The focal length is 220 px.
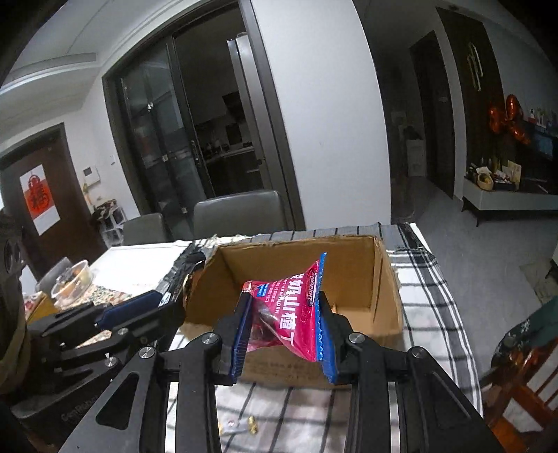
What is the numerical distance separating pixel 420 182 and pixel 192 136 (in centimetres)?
291.5

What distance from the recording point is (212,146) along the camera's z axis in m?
3.588

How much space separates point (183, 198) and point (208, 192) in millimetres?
301

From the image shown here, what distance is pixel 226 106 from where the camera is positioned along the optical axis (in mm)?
2995

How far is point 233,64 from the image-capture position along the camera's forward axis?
117.3cm

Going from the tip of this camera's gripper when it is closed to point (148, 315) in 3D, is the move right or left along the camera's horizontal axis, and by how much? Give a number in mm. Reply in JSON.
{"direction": "left", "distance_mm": 82}

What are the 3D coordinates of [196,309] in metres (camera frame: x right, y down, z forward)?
(-0.109, 0.088, 0.250)

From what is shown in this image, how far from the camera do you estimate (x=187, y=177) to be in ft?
5.285

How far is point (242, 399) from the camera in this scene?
243 mm

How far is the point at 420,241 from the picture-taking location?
443 mm

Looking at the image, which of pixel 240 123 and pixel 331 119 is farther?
pixel 240 123

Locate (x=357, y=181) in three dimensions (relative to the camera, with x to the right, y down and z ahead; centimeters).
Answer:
(46.6, -36.2, 124.2)

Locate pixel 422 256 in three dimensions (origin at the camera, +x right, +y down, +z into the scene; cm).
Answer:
(31.1, 3.7, 40.3)

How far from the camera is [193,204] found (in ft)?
5.748

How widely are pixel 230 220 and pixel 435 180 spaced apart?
3.020 metres

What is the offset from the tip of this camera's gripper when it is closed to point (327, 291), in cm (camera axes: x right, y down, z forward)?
(6.9, 4.3, 19.5)

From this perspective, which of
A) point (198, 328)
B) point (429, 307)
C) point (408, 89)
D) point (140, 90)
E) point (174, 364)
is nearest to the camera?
point (174, 364)

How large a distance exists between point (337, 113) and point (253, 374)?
49.31 inches

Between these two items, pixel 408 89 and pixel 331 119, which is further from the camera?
pixel 408 89

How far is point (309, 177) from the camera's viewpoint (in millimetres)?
1300

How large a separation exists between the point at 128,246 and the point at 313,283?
43.98 inches

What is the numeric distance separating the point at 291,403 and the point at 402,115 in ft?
12.106

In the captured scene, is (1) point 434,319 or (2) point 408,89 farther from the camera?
(2) point 408,89

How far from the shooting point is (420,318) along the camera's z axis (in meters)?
0.285

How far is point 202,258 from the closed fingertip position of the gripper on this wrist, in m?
0.068

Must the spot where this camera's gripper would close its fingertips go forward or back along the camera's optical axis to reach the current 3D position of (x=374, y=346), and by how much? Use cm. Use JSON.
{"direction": "back", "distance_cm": 5.8}

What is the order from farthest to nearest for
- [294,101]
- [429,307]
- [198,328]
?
[294,101], [429,307], [198,328]
